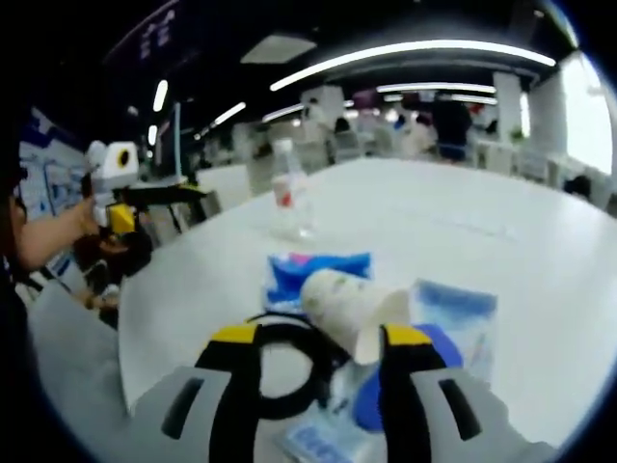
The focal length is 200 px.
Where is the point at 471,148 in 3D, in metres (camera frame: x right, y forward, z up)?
(2.025, 1.951, 1.143)

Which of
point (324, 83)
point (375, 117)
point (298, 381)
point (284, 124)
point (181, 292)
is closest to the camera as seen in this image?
point (298, 381)

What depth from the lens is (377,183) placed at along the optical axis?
0.605 meters

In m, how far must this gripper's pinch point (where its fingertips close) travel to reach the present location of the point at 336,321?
0.014

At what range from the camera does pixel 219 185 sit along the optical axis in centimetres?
183.5

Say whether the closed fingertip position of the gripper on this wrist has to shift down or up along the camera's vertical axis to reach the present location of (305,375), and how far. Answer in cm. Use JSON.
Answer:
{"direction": "down", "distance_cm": 7.0}

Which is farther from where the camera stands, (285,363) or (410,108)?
(410,108)

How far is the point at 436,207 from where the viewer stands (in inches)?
15.76

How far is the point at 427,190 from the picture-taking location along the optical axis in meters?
0.499

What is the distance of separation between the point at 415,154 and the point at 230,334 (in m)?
2.626

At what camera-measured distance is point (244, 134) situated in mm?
4358

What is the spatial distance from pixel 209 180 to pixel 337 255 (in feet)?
6.368

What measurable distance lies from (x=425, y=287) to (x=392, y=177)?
534mm

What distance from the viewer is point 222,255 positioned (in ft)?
1.207

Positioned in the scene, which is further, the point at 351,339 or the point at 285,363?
the point at 285,363

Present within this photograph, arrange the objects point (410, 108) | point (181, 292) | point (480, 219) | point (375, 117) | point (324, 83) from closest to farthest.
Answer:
point (181, 292), point (480, 219), point (410, 108), point (375, 117), point (324, 83)

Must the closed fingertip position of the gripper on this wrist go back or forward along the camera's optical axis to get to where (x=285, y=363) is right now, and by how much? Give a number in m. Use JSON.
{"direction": "forward", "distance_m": 0.037}

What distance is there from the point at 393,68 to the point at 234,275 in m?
4.797

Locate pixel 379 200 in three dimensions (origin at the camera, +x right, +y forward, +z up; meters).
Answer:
(0.151, 0.483, 0.085)

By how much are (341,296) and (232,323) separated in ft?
0.499

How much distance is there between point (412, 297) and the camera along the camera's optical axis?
7.82 inches

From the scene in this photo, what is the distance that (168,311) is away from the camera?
241 mm

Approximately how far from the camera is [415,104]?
2416 millimetres

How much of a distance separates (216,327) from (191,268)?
183 mm

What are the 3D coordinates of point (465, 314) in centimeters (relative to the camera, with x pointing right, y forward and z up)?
(14.5, 15.3, -7.9)

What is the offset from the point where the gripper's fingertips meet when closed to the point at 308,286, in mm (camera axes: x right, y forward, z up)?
(-19, 52, 9)
